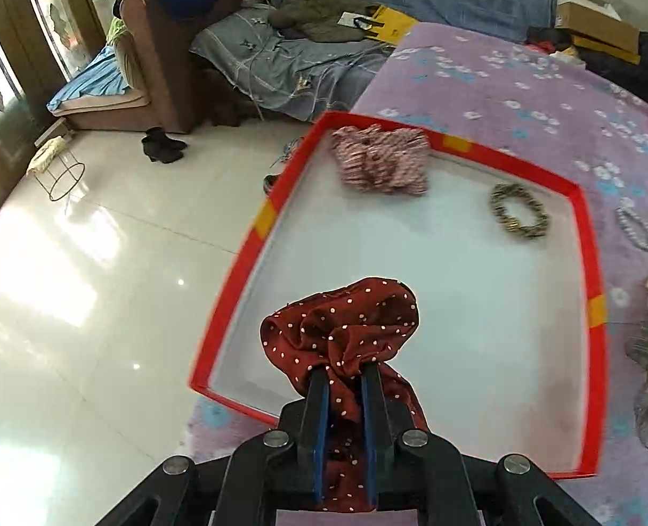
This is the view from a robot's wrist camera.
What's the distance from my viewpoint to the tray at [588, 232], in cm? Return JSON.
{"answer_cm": 22}

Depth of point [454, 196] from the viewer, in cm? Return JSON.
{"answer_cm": 26}

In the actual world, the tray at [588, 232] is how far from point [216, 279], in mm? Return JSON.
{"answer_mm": 1150}

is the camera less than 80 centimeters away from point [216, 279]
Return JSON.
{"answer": false}

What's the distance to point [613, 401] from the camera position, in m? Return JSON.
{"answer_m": 0.17}

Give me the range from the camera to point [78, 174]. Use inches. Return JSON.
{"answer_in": 67}

